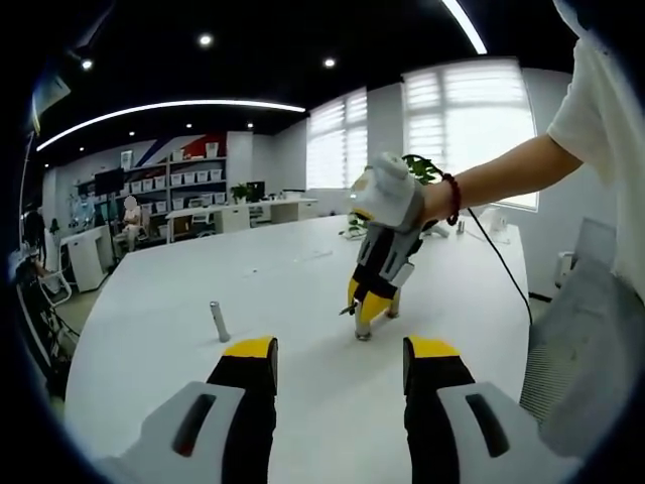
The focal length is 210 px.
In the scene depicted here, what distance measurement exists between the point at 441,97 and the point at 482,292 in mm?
2794

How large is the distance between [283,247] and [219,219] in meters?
2.64

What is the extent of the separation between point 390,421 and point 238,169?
556.9cm

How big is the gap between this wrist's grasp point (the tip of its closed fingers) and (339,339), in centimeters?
18.0

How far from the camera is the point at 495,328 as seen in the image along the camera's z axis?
263 mm

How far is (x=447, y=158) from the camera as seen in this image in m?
2.19

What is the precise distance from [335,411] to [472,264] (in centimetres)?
57.2

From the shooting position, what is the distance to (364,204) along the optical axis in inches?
8.35

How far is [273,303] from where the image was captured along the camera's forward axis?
37.3 cm

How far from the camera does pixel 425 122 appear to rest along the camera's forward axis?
7.487 ft

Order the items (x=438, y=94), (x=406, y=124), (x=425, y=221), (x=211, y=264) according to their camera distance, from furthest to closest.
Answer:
(x=406, y=124)
(x=438, y=94)
(x=211, y=264)
(x=425, y=221)

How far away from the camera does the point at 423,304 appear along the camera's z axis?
366 millimetres

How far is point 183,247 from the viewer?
719 millimetres

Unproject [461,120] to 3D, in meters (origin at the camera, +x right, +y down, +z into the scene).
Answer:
(1.500, -1.522, 1.930)

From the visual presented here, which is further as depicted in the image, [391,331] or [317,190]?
[317,190]

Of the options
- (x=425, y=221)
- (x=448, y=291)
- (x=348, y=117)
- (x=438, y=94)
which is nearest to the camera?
(x=425, y=221)

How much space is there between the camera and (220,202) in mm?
4517

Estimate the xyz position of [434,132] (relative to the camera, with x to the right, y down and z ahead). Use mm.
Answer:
(1241, -1443, 2229)

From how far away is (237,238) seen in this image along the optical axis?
87.3 cm

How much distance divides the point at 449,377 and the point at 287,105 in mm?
4525

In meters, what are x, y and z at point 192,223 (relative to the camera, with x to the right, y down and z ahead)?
(-3.067, -0.482, 3.756)

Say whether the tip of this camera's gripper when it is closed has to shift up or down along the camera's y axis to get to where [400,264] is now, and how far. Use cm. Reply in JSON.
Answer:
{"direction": "up", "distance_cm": 3.8}

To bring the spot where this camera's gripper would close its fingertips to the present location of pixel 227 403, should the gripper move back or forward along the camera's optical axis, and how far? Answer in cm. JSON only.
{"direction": "back", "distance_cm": 7.0}

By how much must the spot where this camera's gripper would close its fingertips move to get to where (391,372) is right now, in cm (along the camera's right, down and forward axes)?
(6.1, 9.1, 9.9)

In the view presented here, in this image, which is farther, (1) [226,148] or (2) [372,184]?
(1) [226,148]

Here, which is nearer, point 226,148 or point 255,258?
point 255,258

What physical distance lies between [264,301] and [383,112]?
10.476 feet
